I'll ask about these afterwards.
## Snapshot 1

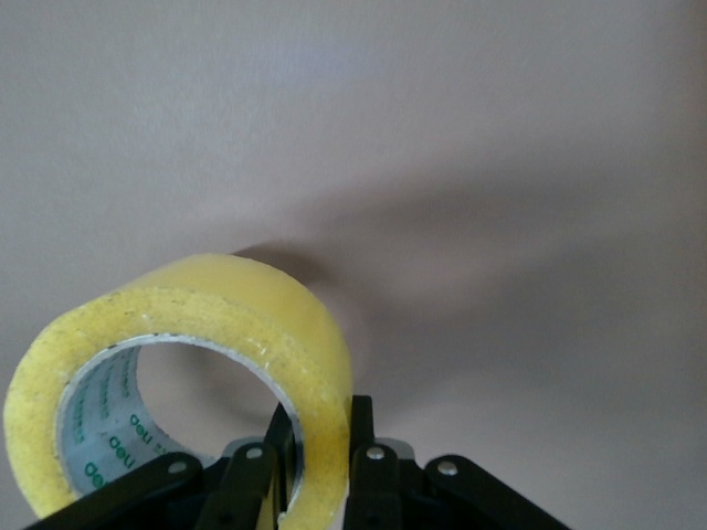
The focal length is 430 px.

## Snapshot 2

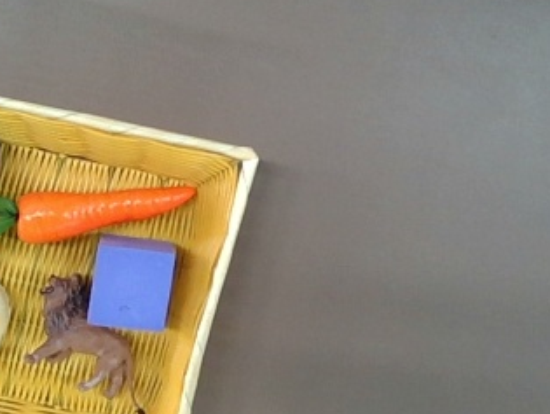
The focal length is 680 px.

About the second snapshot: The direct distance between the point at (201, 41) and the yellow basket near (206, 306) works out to 21.2 cm.
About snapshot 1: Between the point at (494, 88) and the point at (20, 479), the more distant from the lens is the point at (494, 88).
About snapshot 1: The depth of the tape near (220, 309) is 11.5 cm.
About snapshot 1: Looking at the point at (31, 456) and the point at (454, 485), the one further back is the point at (31, 456).
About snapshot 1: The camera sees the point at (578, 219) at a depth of 21.0 cm.
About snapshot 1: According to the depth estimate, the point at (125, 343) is 11.7 cm from the camera.
